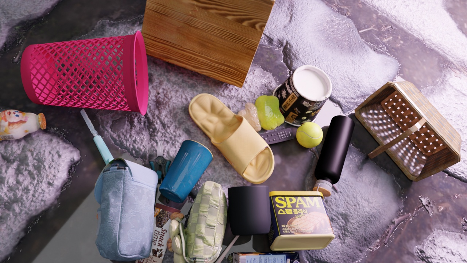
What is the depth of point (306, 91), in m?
0.804
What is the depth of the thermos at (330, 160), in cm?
82.9
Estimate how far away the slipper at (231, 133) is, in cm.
78.2
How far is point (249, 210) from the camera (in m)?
0.658
